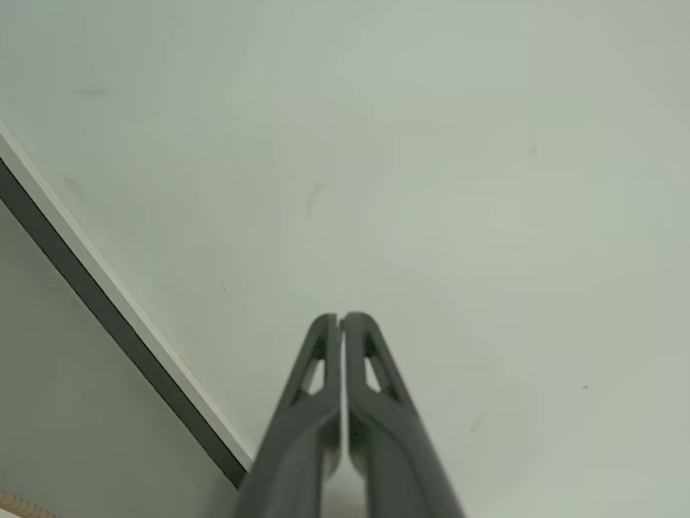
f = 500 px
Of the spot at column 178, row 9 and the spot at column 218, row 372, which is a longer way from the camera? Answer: the spot at column 218, row 372
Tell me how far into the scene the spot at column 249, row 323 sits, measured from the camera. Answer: 677 millimetres
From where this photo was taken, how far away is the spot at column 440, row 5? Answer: 483 millimetres
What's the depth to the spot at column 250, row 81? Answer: 527 millimetres
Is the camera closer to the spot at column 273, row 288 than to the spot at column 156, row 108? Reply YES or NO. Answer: NO
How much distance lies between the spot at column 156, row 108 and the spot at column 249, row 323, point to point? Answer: 297 millimetres
